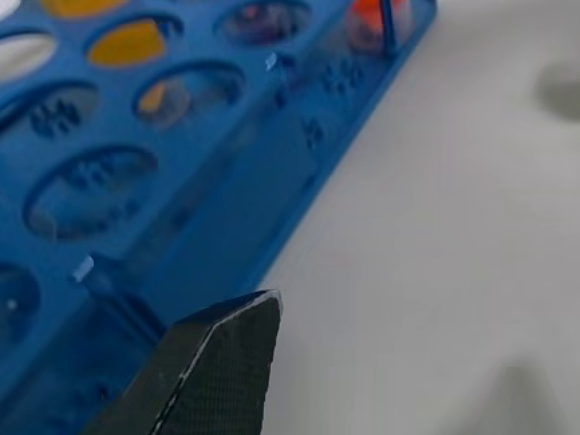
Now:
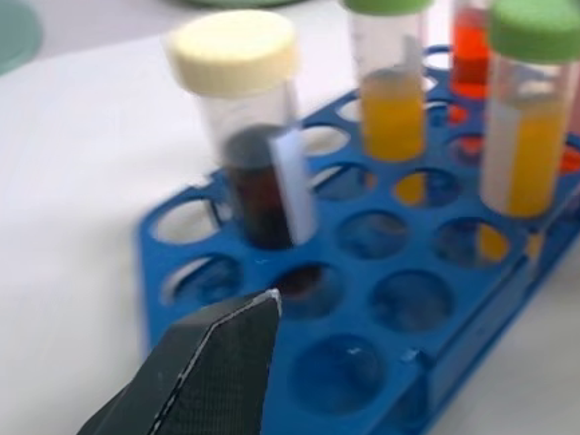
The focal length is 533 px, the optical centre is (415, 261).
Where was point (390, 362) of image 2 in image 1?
[41, 286]
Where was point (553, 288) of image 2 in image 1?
[364, 148]
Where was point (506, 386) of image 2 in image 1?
[311, 282]
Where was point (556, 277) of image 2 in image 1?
[366, 134]
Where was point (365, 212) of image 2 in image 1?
[42, 90]
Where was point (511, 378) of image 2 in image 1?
[316, 271]
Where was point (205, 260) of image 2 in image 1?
out of view
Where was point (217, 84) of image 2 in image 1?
out of view
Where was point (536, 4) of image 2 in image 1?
out of view
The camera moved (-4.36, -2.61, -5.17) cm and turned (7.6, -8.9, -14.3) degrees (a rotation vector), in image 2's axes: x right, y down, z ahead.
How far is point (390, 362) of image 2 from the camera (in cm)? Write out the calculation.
Same point in image 1: (41, 286)
Lens distortion: too large to triangulate
Estimated depth ≈ 15.1 cm
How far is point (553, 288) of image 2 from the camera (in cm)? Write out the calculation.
Same point in image 1: (364, 148)
Lens distortion: small
With the camera's turn undone = (364, 148) rotated by (-7.6, 8.9, 14.3) degrees = (467, 221)
Shift in x = 467 - 553 = -86 px
Pixels from centre = 467 - 415 = 52 px
Depth = (focal length × move right - pixels from centre × move ahead) / shift = (533 × (-4.36) - 52 × (-5.17)) / (-86) = (-2323.88 - (-268.84)) / (-86) = -2055.04 / (-86) = 23.9 cm
